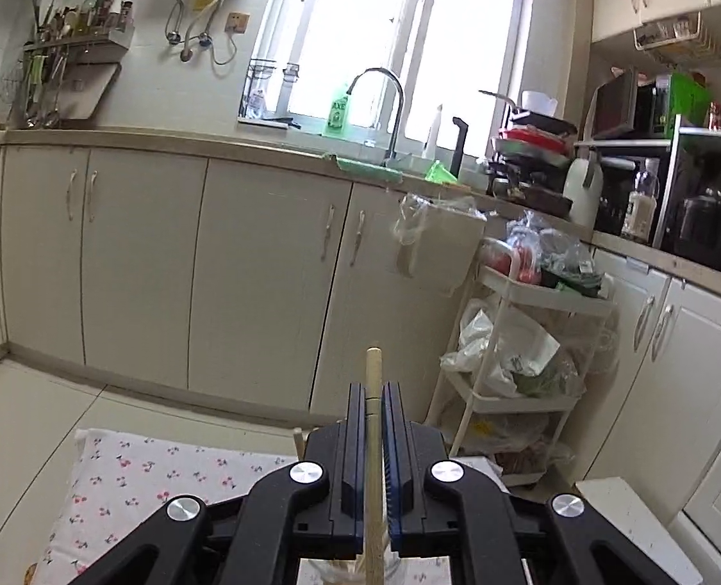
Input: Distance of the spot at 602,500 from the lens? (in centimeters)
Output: 64.8
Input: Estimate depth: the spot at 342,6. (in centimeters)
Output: 138.2
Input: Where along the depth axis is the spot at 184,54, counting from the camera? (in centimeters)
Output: 124.9
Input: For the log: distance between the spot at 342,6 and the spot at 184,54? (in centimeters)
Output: 69.5
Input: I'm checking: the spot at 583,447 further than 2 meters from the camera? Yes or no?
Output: No.
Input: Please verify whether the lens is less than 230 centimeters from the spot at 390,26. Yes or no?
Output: Yes.
